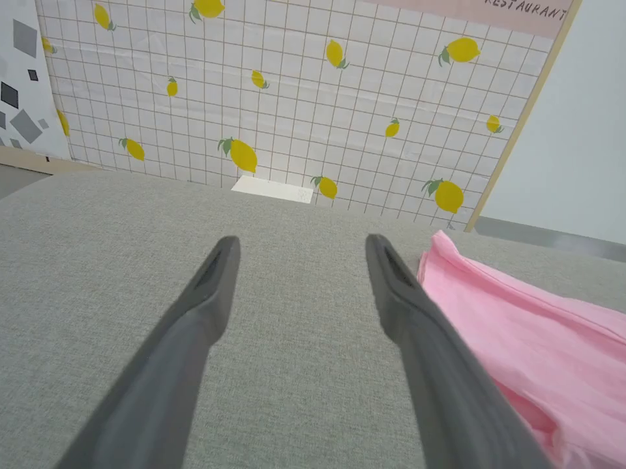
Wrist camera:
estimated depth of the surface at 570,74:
807 mm
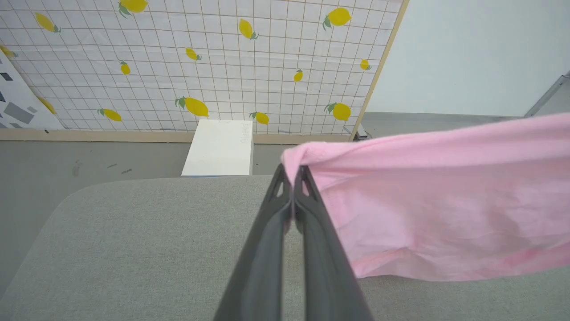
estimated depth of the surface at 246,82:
730 mm
